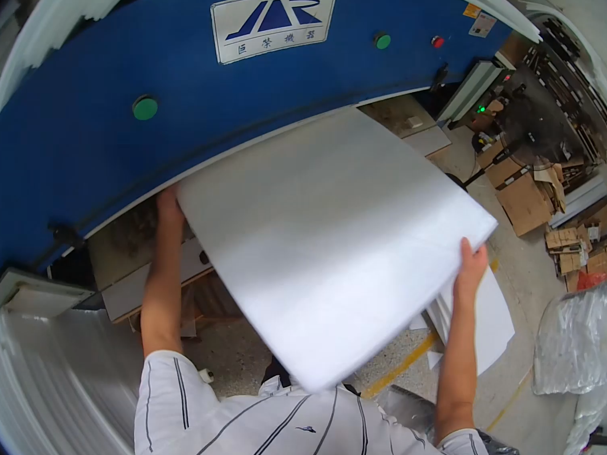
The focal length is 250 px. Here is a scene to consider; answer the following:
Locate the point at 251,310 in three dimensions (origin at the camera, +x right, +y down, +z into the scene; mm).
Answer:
(-94, 149, 420)

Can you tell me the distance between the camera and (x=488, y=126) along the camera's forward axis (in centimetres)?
210.8

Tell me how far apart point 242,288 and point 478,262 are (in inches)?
17.96

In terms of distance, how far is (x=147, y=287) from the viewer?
0.407 m

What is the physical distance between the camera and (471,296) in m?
0.375

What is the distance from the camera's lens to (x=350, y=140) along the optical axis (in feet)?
1.710

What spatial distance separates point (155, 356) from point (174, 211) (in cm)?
31.1

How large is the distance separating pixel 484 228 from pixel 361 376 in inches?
53.31

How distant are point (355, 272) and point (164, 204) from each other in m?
0.431

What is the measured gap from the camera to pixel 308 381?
0.374 metres

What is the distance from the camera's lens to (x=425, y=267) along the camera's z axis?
1.360 ft

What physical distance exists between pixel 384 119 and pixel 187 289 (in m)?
0.997

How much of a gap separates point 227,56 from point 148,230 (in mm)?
548

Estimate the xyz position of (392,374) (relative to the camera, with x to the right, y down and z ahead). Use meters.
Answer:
(0.609, 1.021, 1.398)

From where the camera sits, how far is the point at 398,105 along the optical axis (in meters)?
0.834

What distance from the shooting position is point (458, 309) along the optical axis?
1.256 feet

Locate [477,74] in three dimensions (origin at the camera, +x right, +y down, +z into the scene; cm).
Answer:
(68.8, -61.6, 65.4)

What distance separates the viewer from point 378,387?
1.364 m
